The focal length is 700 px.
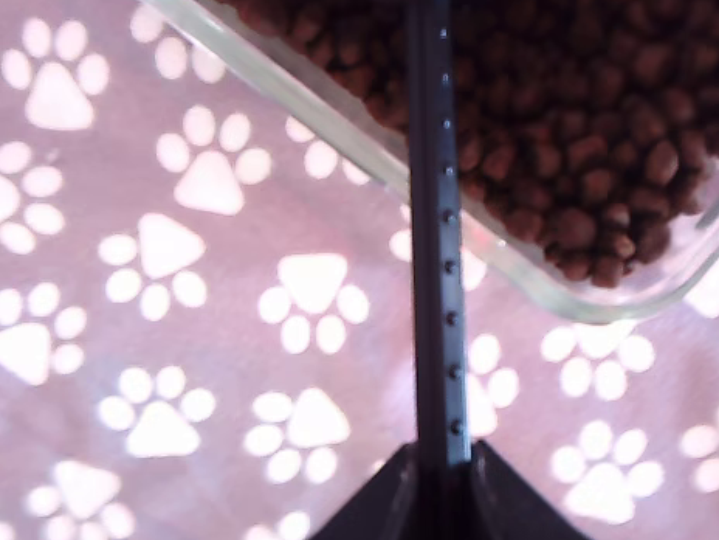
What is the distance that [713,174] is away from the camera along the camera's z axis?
15.0 cm

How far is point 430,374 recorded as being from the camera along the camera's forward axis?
0.391 ft

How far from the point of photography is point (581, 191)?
0.155 m

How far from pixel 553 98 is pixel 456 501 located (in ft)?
0.321

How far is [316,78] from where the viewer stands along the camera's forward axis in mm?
181

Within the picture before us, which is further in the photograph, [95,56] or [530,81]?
[95,56]

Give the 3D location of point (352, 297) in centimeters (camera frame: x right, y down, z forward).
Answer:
(-0.2, 0.8, 21.5)

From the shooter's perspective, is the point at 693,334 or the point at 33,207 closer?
the point at 693,334

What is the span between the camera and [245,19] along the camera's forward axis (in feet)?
0.559

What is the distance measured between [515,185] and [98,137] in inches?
5.08

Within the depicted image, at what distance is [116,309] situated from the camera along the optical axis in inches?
8.80

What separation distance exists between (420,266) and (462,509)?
4.3cm

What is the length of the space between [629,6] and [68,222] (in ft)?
0.551

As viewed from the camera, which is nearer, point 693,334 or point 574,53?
point 574,53

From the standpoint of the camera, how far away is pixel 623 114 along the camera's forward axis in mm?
155

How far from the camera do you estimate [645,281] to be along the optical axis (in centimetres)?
15.1

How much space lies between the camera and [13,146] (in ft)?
0.731

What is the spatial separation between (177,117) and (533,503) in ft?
0.530

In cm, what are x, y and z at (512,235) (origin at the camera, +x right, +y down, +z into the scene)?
(3.5, -0.8, 15.9)

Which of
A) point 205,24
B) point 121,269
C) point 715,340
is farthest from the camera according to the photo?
point 121,269

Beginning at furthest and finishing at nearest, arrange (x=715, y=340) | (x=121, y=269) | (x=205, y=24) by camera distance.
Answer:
(x=121, y=269), (x=715, y=340), (x=205, y=24)

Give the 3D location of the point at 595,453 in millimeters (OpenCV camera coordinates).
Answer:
(73, 57, 209)
